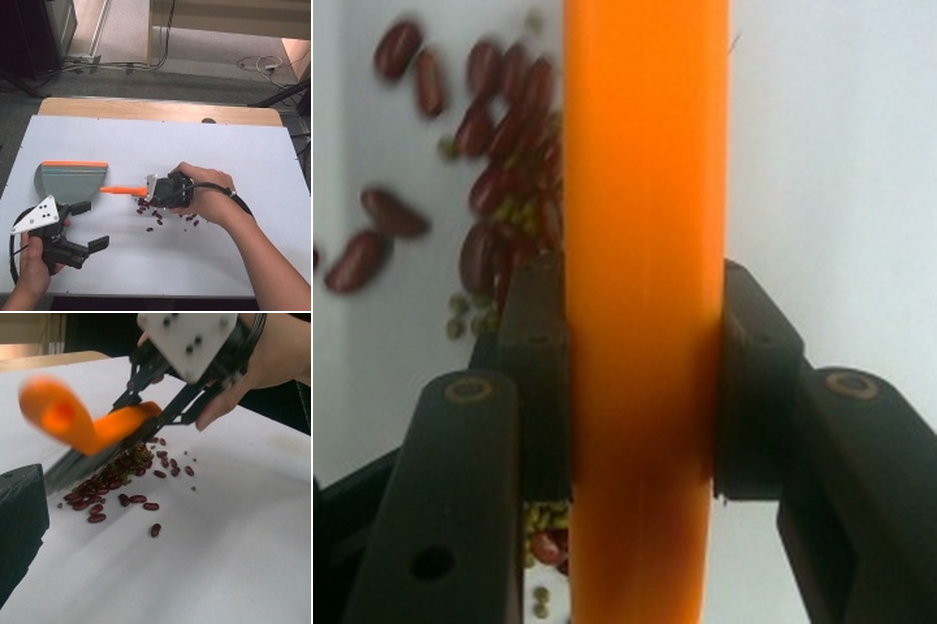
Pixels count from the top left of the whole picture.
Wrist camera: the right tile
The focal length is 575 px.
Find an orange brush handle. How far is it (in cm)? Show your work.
Position in the image: (646, 190)
Endpoints: (567, 307), (721, 307)
Span in the image = 721 - 567 = 154 px
Physical span: about 1.8 cm
Distance from the camera = focal length * physical span / span in the image = 575 * 1.8 / 154 = 6.7 cm
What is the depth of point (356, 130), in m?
0.124
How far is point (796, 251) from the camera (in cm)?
18.9
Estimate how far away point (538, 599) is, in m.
0.162
